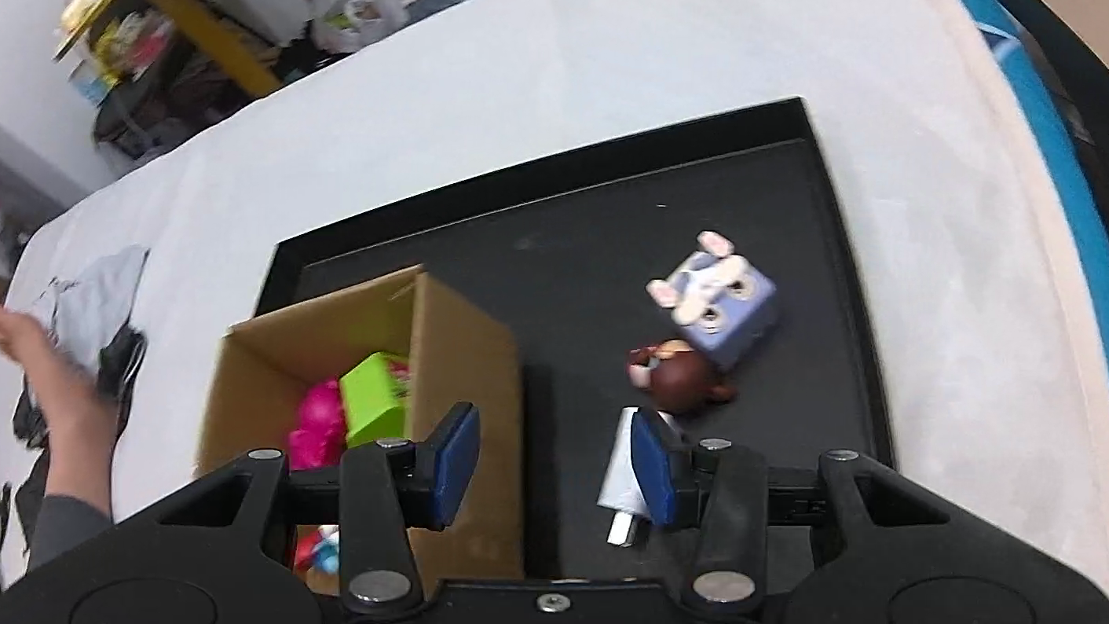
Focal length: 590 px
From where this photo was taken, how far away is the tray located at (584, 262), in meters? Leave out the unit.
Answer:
0.352
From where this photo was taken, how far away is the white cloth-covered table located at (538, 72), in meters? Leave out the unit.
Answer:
0.458
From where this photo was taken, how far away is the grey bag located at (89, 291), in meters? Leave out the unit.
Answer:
0.640
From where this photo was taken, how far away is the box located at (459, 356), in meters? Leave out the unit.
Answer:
0.259
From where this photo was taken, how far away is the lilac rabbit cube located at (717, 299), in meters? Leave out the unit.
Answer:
0.264
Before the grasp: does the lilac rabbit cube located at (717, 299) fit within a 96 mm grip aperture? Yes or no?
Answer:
yes
